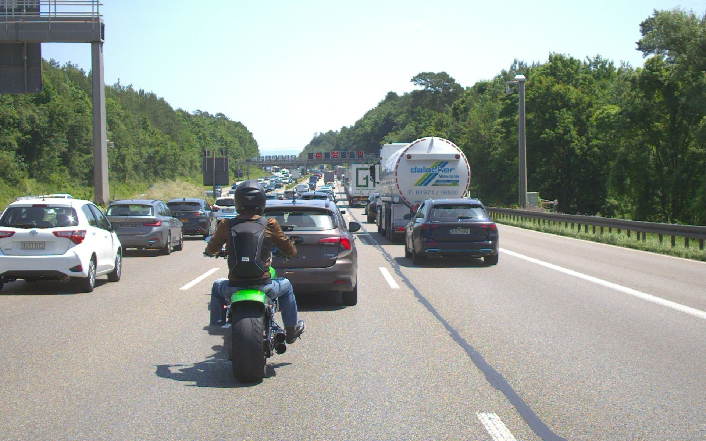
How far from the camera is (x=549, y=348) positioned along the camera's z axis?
506 inches

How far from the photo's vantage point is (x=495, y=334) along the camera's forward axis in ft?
46.3

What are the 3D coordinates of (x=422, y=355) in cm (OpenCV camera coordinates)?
(70, 135, 1226)

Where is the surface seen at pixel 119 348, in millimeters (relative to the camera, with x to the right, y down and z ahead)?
(-2333, 1331, 12713)

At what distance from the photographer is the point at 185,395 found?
9.75m

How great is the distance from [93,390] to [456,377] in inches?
121

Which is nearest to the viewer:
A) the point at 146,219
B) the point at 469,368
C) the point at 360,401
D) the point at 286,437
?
the point at 286,437

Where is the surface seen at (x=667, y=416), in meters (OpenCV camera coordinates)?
(2.24, 1.41, 8.91)

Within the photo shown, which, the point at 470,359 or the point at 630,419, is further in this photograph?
the point at 470,359

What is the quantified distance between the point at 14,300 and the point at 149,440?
11.6m

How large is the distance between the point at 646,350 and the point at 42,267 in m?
10.1

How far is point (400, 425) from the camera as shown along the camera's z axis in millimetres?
8518

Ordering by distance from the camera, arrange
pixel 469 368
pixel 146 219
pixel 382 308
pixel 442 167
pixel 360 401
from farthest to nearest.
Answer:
1. pixel 442 167
2. pixel 146 219
3. pixel 382 308
4. pixel 469 368
5. pixel 360 401

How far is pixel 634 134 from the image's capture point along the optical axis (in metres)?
73.3

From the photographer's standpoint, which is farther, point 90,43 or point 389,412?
point 90,43

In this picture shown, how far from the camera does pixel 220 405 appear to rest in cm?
933

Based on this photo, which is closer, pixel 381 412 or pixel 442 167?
pixel 381 412

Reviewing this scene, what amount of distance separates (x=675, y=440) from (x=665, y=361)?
3.82 metres

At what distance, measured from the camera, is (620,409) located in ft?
30.2

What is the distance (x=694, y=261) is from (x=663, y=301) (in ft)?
37.5

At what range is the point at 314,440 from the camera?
793cm

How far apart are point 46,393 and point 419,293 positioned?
34.5ft

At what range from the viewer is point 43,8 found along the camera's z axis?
45.1 meters
